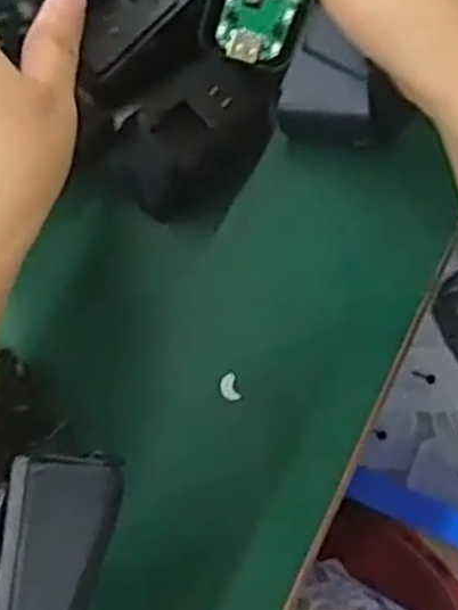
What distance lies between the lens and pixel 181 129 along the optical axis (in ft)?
1.118

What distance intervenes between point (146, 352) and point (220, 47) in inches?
5.32

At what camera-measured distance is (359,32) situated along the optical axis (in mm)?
316

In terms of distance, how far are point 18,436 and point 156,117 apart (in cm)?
13.7

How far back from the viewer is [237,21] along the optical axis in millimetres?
369

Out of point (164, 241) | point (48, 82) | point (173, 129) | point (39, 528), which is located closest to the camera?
point (39, 528)

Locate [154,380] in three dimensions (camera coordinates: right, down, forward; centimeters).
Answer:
(-3.1, 3.1, 36.7)

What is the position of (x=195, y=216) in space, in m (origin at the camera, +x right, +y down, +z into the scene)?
(-0.015, -0.038, 0.373)

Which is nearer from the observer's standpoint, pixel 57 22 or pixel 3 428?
pixel 57 22

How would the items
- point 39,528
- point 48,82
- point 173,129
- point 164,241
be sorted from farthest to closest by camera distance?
point 164,241 → point 173,129 → point 48,82 → point 39,528

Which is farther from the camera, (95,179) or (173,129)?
(95,179)

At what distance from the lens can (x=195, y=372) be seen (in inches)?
14.36

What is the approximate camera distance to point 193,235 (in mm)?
373

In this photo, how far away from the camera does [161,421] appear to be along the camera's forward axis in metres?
0.361

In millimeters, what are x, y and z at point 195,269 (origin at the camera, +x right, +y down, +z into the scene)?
(-14, -16, 372)

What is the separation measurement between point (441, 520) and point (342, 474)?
0.604 feet

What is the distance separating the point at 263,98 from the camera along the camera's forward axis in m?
0.371

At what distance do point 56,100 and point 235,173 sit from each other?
0.347ft

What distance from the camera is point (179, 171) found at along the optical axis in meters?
0.341

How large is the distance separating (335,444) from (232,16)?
0.187 meters

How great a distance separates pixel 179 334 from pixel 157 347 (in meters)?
0.011

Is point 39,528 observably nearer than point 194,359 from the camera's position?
Yes

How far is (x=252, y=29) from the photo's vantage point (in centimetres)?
36.9
